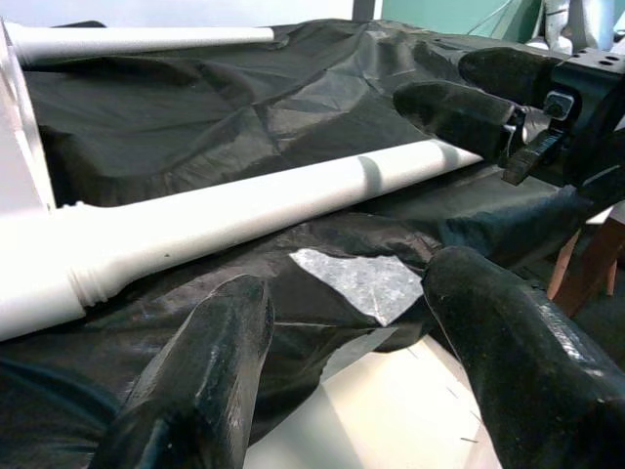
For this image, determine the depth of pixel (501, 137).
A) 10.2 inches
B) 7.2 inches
B) 7.2 inches
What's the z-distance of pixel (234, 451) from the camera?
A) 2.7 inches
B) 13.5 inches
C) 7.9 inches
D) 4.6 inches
A) 2.7 inches
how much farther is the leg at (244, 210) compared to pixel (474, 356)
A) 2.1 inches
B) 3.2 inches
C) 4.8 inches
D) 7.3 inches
C) 4.8 inches
